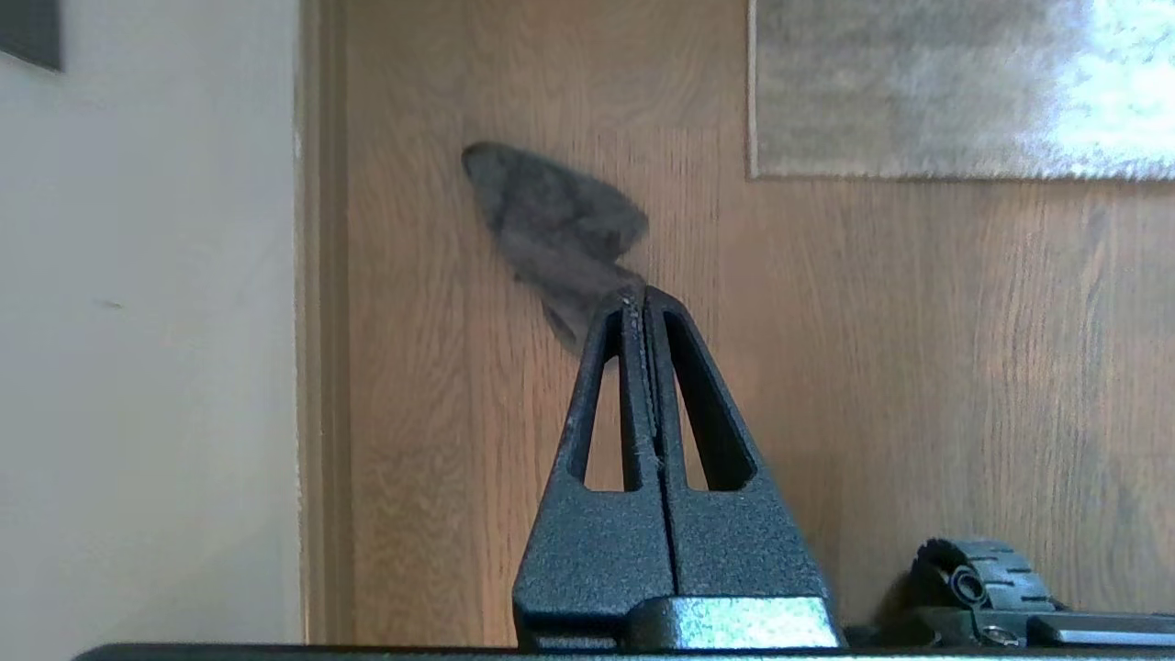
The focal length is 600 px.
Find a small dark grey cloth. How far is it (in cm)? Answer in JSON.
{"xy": [565, 221], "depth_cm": 56.1}
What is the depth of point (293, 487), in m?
0.52
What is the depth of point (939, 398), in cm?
59.4
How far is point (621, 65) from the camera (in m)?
0.58
